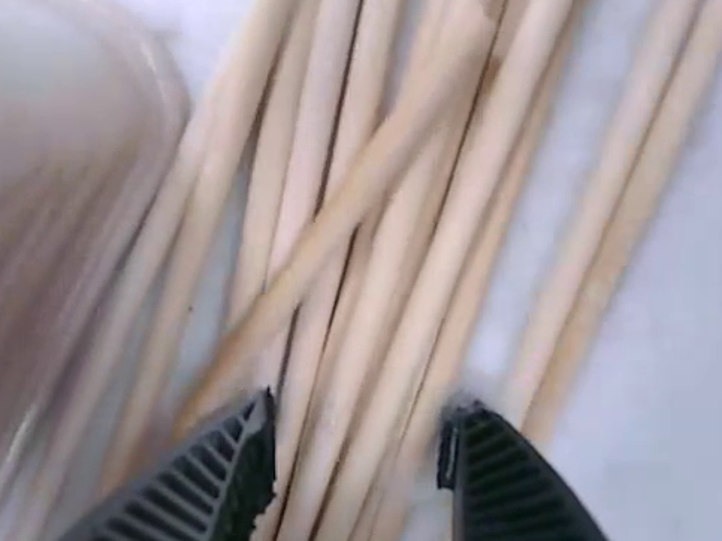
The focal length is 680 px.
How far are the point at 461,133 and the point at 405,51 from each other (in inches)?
0.65

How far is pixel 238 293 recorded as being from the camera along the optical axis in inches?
4.89

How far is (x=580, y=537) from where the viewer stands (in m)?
0.09

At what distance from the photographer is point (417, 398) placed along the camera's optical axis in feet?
0.42

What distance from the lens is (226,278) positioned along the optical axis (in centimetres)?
12.9

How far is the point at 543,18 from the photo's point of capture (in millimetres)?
110

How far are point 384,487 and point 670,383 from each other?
0.06m

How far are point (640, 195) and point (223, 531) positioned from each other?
85 mm

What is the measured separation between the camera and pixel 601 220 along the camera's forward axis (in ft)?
0.39

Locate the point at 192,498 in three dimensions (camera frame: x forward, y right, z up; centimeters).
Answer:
(10.1, -2.6, -3.5)

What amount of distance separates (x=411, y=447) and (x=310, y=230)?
4.6cm

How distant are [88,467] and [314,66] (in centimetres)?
9.1

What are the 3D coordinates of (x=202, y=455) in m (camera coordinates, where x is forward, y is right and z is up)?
(0.111, -0.026, -0.031)

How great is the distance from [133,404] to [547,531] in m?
0.08

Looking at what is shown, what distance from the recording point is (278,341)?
0.418ft

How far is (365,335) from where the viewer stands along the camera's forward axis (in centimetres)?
12.3

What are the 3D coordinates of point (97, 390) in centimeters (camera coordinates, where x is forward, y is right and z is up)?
(12.9, -5.1, -2.4)

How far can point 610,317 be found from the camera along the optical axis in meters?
0.12
